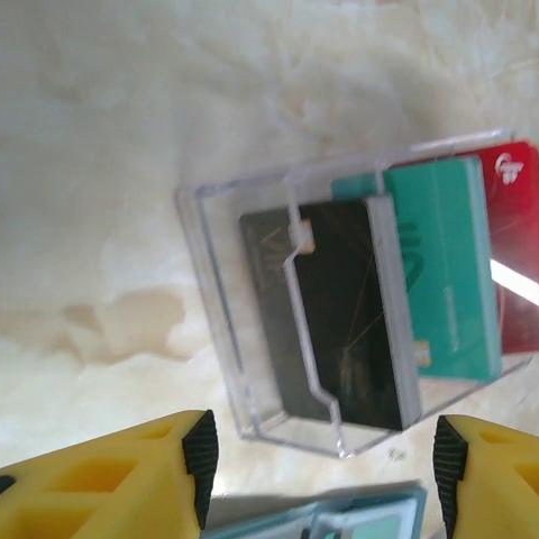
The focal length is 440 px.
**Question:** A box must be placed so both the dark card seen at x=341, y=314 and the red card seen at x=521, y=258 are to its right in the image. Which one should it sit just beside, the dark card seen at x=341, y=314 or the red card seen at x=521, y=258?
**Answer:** The dark card.

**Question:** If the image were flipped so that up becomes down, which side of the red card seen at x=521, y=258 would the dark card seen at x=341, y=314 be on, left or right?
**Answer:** Left.

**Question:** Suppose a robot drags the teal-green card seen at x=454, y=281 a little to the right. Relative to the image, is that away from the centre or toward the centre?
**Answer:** Away from the centre.

